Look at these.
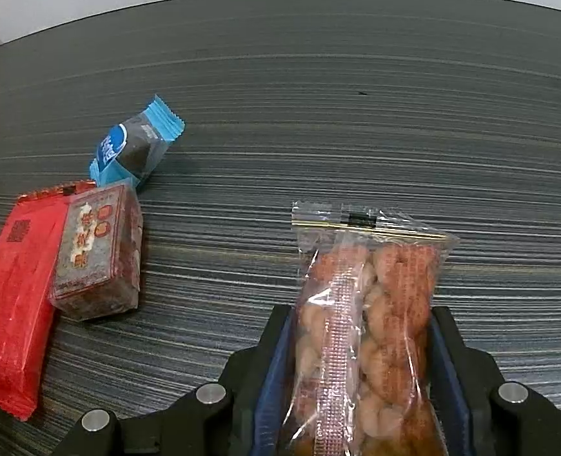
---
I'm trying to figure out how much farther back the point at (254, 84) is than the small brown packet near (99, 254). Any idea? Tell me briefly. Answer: Something like 3.8 inches.
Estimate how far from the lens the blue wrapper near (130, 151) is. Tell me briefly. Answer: About 7.3 inches.
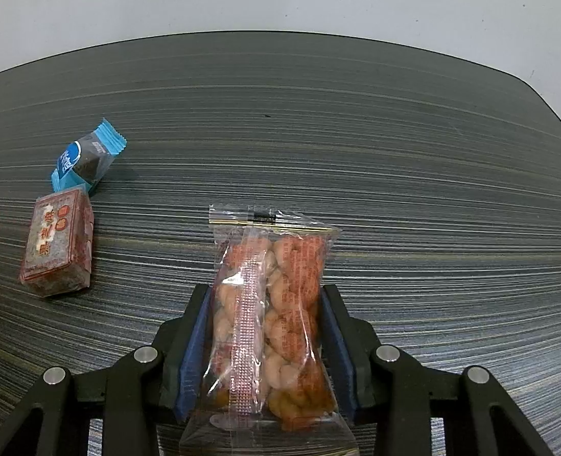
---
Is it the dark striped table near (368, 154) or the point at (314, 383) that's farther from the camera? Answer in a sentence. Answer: The dark striped table near (368, 154) is farther.
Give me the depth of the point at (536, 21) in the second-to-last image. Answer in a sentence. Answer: That's 11.3 inches.
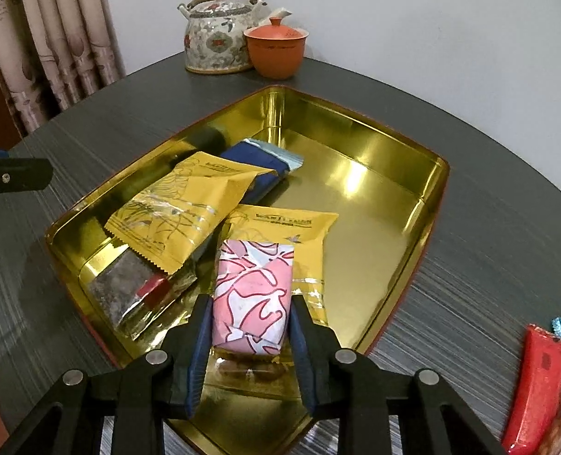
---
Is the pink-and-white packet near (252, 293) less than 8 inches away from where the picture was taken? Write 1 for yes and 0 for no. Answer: 1
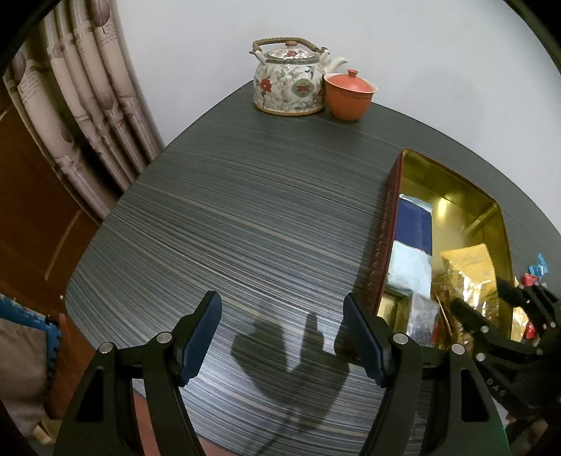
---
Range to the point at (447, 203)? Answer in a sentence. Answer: It's 9.3 inches away.
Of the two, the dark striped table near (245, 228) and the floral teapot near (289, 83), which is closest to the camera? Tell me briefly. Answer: The dark striped table.
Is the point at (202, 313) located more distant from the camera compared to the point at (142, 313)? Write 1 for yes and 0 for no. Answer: 0
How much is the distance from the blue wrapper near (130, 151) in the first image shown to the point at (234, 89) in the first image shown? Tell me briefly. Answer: Best guess: 3.6 inches.
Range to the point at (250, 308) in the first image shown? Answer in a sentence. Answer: It's roughly 6.0 inches from the lens.
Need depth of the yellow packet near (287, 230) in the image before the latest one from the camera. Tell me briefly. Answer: Somewhere near 6.2 inches.
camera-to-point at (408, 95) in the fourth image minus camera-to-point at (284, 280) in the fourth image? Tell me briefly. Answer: Around 5.1 inches deeper.
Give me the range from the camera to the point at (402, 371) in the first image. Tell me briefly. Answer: 3.7 inches, roughly.
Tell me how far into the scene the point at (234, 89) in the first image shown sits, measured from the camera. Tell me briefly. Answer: Close to 9.8 inches.
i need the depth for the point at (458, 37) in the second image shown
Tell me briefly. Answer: About 12.5 inches.
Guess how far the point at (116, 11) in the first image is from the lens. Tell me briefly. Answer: 16.1 inches.
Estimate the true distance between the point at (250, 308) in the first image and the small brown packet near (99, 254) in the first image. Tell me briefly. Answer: About 2.6 inches apart.
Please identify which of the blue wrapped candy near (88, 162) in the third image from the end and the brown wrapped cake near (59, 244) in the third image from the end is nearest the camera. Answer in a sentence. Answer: The brown wrapped cake is in front.
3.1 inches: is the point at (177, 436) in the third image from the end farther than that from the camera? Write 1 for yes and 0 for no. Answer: 1
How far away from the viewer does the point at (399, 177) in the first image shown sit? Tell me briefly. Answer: Estimated at 7.2 inches.
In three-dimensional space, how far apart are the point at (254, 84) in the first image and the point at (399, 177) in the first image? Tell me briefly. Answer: Somewhere around 4.8 inches.
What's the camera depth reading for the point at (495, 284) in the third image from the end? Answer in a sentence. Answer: It's about 6.0 inches away.
